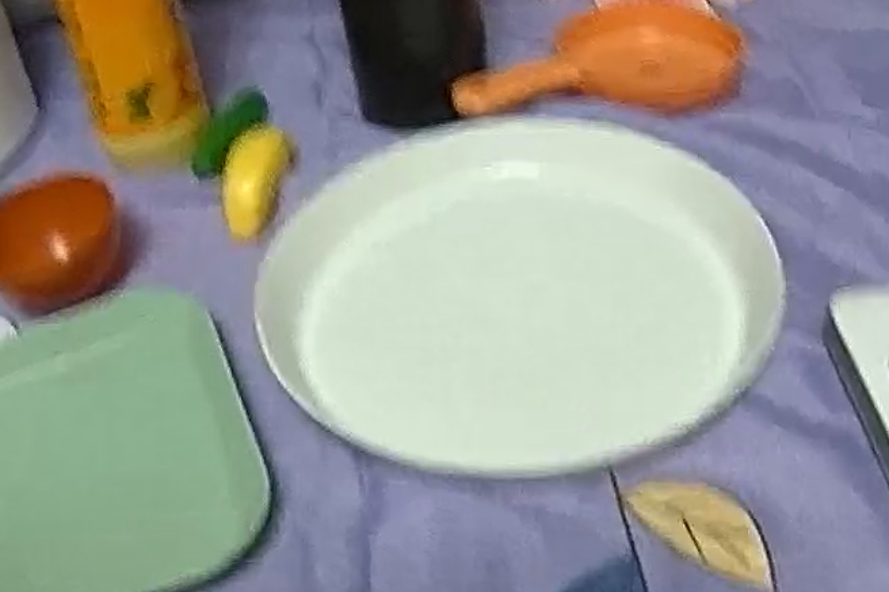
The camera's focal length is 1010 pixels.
Input: With a single light equally far from each, which of the round white plate near (514, 296) or the small dark orange bowl near (48, 245) would shade a tinier patch of the surface behind it? Return JSON.
Output: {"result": "the small dark orange bowl"}
Input: If the green square plate near (69, 472) were knocked straight sideways toward the closer of the photo's left and right edges, which edge would it head for, right or left? Return JSON.
Output: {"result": "left"}
Input: If someone accidentally deleted half the image and the green square plate near (69, 472) vanished, which half went, right or left? Return JSON.
Output: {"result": "left"}
Input: Would it be a mistake to say the green square plate near (69, 472) is smaller than the small dark orange bowl near (48, 245)? Return JSON.
Output: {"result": "yes"}
